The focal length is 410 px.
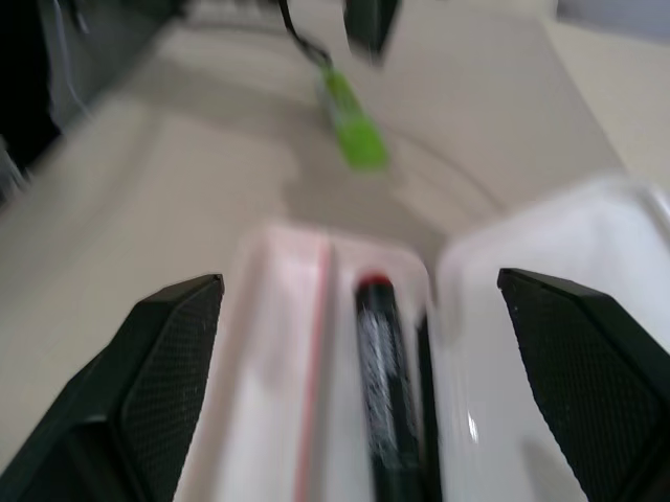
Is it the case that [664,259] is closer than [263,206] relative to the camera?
Yes

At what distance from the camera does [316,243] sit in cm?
23.8

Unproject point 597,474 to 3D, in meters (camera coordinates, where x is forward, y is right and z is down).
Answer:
(0.067, 0.044, 0.037)

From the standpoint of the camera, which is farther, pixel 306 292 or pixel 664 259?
pixel 306 292

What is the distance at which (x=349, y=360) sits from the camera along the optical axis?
197 mm

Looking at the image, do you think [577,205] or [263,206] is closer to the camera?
[577,205]

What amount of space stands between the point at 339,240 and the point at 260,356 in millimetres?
84

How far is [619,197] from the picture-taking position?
17.2 centimetres

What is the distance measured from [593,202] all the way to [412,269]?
9.3cm

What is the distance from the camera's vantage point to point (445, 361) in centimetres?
19.2

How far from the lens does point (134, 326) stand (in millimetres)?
68

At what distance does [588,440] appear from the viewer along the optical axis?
69 mm

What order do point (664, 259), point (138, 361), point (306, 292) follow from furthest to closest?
1. point (306, 292)
2. point (664, 259)
3. point (138, 361)

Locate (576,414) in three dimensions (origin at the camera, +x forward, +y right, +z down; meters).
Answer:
(0.073, 0.044, 0.030)

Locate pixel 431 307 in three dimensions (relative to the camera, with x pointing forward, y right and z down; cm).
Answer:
(21.2, 5.3, 3.0)

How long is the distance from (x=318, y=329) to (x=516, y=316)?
4.81 inches

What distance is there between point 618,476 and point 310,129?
28.5 centimetres

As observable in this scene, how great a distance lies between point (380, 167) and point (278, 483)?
0.690 ft

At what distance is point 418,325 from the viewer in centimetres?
20.4

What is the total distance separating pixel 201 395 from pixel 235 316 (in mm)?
121

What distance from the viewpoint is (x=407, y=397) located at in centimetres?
17.5

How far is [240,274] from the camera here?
219 mm

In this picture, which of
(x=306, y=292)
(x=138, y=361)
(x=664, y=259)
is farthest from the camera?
(x=306, y=292)
